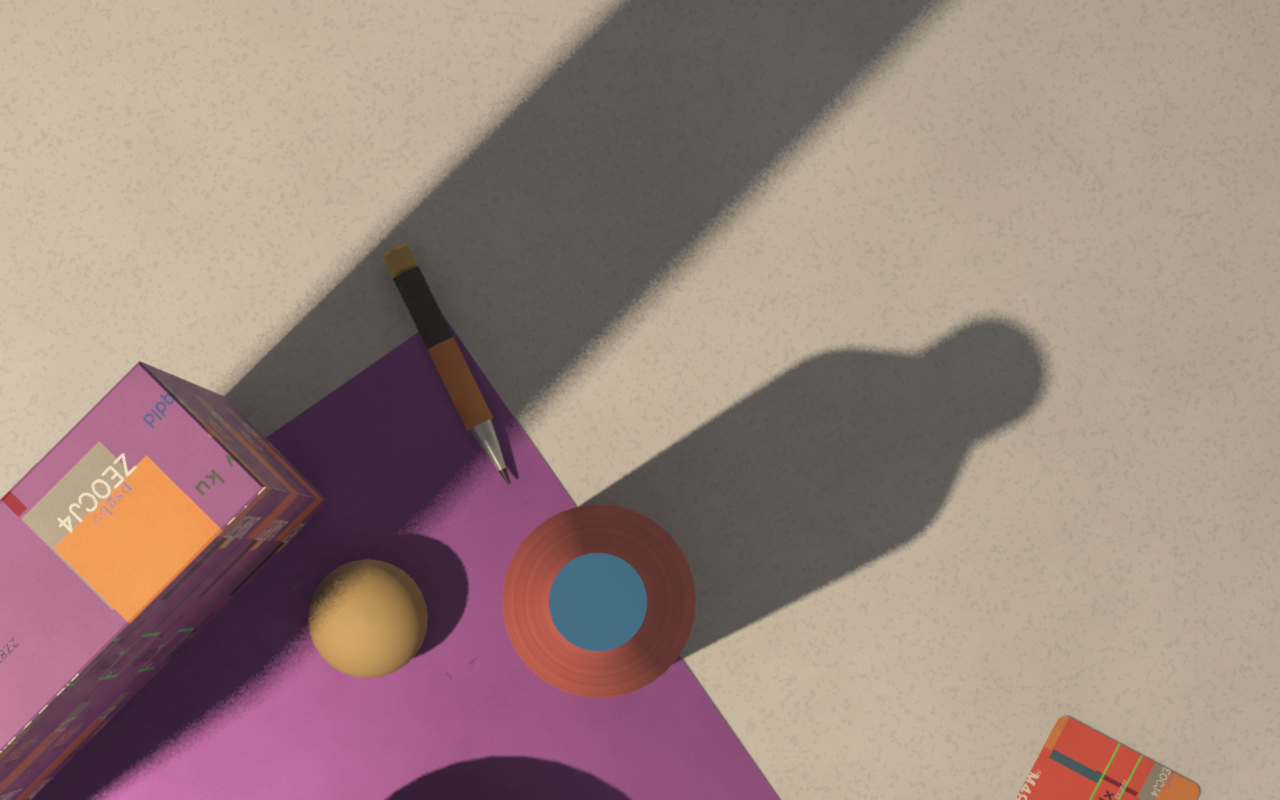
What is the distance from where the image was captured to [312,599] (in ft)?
5.628

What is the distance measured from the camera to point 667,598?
1599 millimetres

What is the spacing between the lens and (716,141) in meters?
1.745

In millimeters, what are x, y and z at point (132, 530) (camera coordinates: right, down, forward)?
(-143, 37, 1444)

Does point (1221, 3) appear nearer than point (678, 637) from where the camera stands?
No

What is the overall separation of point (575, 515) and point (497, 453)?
0.410 feet

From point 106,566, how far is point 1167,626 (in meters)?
0.443

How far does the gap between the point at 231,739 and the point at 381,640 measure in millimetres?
73

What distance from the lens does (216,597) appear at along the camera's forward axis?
166.6 cm

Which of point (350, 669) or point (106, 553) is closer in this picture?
point (106, 553)

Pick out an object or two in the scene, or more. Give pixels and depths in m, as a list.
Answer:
- ball (367, 618): 1.699 m
- bottle (599, 601): 1.564 m

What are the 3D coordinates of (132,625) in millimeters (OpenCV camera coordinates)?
(-144, 64, 1459)

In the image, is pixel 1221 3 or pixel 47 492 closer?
pixel 47 492

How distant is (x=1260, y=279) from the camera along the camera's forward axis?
174.3cm

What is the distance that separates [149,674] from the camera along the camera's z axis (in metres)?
1.708

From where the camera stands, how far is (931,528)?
5.710 feet

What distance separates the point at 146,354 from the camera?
1742mm

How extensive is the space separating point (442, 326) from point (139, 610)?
31.0 centimetres
